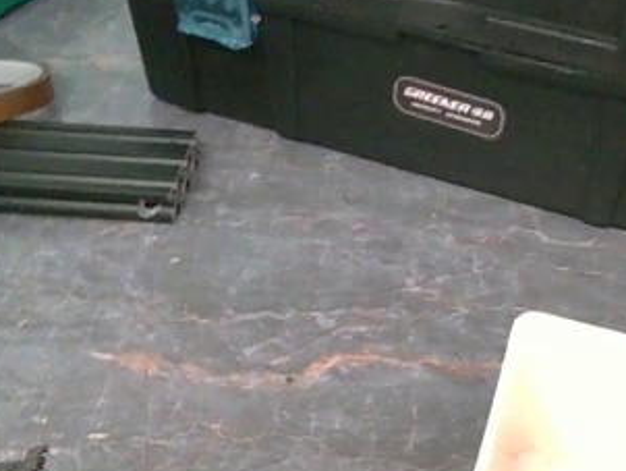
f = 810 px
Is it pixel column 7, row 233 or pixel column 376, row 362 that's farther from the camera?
pixel column 7, row 233
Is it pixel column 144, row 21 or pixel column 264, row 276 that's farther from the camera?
pixel column 144, row 21
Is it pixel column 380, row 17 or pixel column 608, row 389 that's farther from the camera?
pixel column 380, row 17
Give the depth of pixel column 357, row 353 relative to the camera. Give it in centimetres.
approximately 35.9 cm
